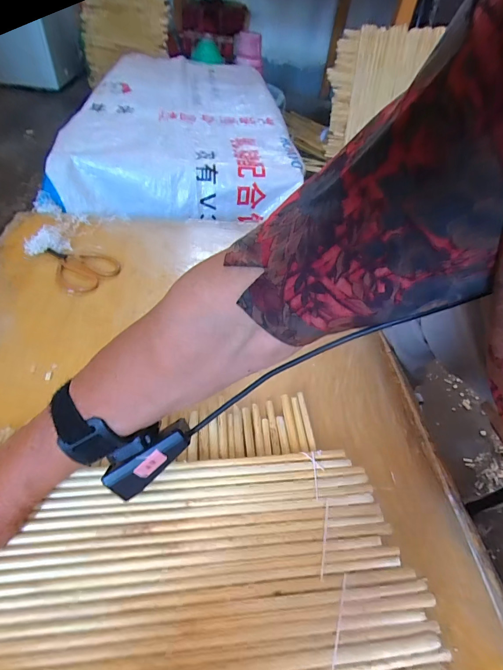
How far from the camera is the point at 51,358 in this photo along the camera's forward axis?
37.8 centimetres

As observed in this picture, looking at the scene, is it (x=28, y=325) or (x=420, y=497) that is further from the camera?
(x=28, y=325)

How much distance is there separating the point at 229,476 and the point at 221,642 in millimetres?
107

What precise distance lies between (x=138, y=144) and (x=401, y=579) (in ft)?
2.377

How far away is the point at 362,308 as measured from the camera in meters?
0.171

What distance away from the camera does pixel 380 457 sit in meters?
0.347

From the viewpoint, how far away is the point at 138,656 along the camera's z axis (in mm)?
217

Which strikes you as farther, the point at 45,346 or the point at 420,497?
the point at 45,346

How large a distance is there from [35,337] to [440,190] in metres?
0.421

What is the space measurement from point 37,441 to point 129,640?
14.3cm

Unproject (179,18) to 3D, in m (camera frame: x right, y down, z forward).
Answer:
(-0.386, -1.695, 1.822)

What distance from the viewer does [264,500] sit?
0.287m

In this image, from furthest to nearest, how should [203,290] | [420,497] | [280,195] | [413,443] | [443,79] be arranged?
[280,195] → [413,443] → [420,497] → [203,290] → [443,79]

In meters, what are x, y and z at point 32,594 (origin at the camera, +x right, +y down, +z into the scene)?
(-0.148, 0.176, 0.231)

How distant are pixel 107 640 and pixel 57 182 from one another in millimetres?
615

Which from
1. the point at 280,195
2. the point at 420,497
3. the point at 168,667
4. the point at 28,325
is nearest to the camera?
the point at 168,667

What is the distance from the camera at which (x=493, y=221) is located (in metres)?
0.134

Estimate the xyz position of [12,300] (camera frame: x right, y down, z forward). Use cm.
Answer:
(-29.6, -4.3, 42.3)

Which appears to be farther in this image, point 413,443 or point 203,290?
point 413,443

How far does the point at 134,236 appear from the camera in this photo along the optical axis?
539mm

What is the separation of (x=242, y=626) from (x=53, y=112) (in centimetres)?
171.3

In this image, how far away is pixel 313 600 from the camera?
245 millimetres

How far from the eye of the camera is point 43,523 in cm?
26.0
